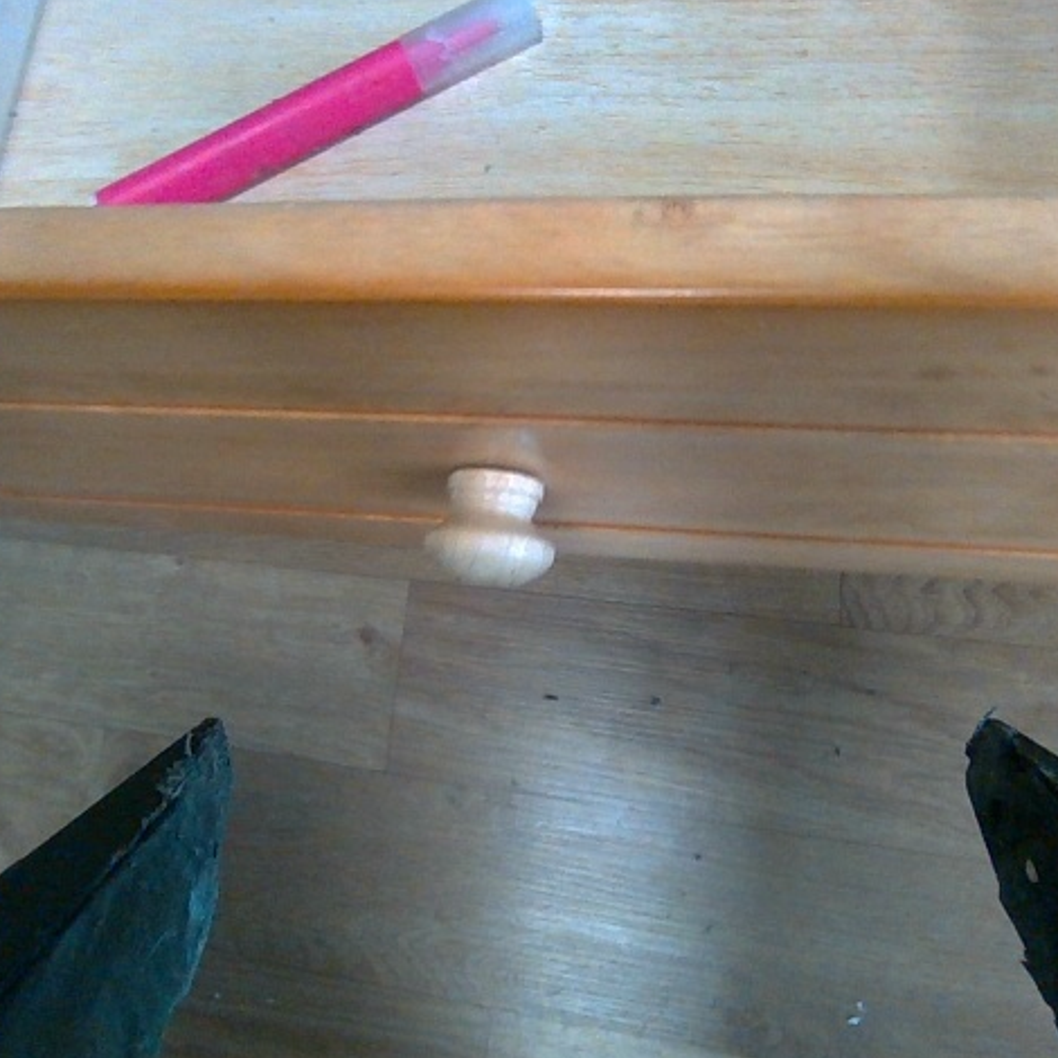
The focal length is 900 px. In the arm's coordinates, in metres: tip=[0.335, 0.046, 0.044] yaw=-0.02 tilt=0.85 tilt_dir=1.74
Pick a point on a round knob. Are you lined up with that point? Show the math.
Round knob: pixel (489, 543)
Where the gripper would land if lowered straight down: (666, 814)
Error right in the picture ≈ -0.023 m
Error up in the picture ≈ 0.041 m
Picture right, in the arm's axes = (cos(yaw), sin(yaw)) = (cos(-0.02), sin(-0.02)) = (1.000, -0.020)
Picture up, in the arm's axes = (-sin(yaw), cos(yaw)) = (0.020, 1.000)
Move = error right · picture right + error up · picture up = -0.023 · (1.000, -0.020) + 0.041 · (0.020, 1.000) = (-0.022, 0.041) m
Target = tip + move = (0.335, 0.046) + (-0.022, 0.041) = (0.313, 0.087) m
Distance to move = √((-0.022)² + 0.041²) = 0.047 m
Lined up (within 0.02 m)? 0.047 ≥ 0.02, so no
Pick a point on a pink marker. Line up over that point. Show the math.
Pink marker: pixel (494, 25)
Where the gripper would land if lowered straight down: (666, 814)
Error right in the picture ≈ -0.031 m
Error up in the picture ≈ 0.193 m
Picture right, in the arm's axes = (cos(yaw), sin(yaw)) = (cos(-0.02), sin(-0.02)) = (1.000, -0.020)
Picture up, in the arm's axes = (-sin(yaw), cos(yaw)) = (0.020, 1.000)
Move = error right · picture right + error up · picture up = -0.031 · (1.000, -0.020) + 0.193 · (0.020, 1.000) = (-0.027, 0.194) m
Target = tip + move = (0.335, 0.046) + (-0.027, 0.194) = (0.308, 0.240) m
Distance to move = √((-0.027)² + 0.194²) = 0.196 m
Lined up before the move (within 0.02 m)? 0.196 ≥ 0.02, so no
